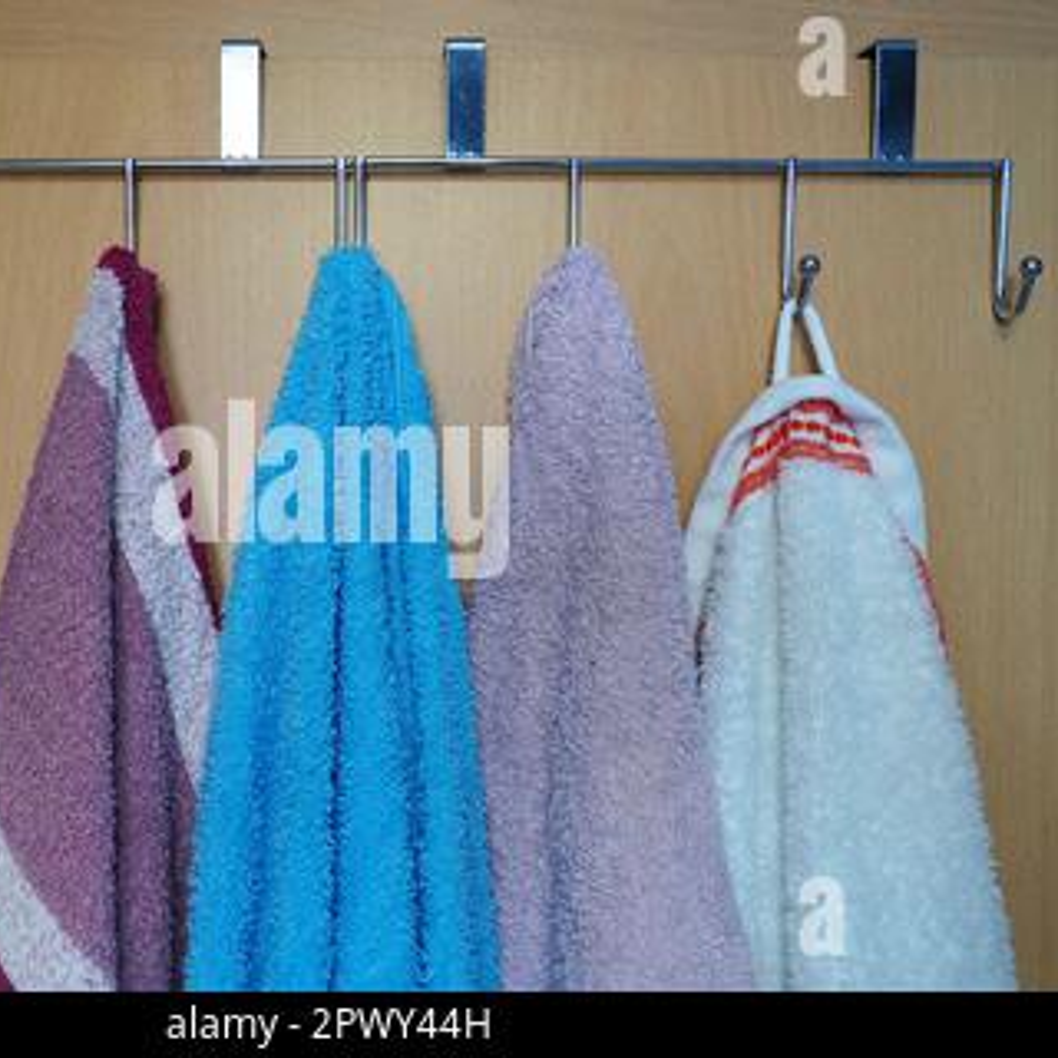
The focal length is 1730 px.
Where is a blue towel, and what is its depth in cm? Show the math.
Location: (345, 699)
Opposite edges: (338, 983), (352, 249)
Apparent span = √((352 − 338)² + (983 − 249)²) = 734 px
Actual span ≈ 27.7 cm
Distance = focal length × actual span / apparent span = 1730 × 27.7 / 734 = 65.3 cm
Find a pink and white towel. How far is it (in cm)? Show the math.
Location: (87, 692)
Opposite edges: (61, 990), (133, 256)
Apparent span = √((133 − 61)² + (990 − 256)²) = 738 px
Actual span ≈ 28.5 cm
Distance = focal length × actual span / apparent span = 1730 × 28.5 / 738 = 66.8 cm
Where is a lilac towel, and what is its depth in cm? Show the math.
Location: (596, 679)
Opposite edges: (570, 256), (616, 983)
Apparent span = √((616 − 570)² + (983 − 256)²) = 728 px
Actual span ≈ 28.0 cm
Distance = focal length × actual span / apparent span = 1730 × 28.0 / 728 = 66.5 cm
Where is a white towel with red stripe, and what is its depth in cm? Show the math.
Location: (834, 699)
Opposite edges: (788, 302), (887, 983)
Apparent span = √((887 − 788)² + (983 − 302)²) = 688 px
Actual span ≈ 26.5 cm
Distance = focal length × actual span / apparent span = 1730 × 26.5 / 688 = 66.6 cm
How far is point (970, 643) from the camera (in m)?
0.74
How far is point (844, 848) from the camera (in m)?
0.66
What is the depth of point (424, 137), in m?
0.74
